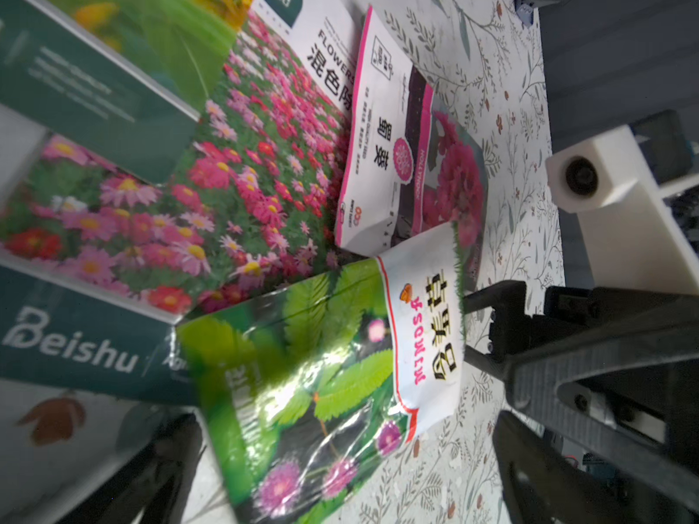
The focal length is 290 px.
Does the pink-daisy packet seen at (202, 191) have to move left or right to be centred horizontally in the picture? right
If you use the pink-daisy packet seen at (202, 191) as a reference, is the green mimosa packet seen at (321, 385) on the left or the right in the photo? right
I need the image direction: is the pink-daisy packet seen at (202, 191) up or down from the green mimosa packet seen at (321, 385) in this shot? up
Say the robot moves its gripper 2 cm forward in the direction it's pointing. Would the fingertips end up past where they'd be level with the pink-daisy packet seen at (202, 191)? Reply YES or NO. NO
